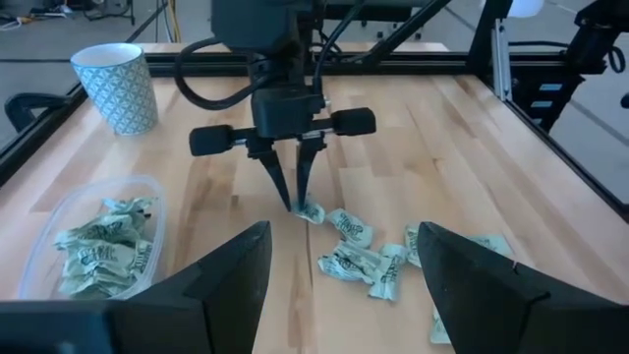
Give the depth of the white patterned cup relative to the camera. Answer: 40.1 cm
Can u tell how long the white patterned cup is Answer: 12.9 cm
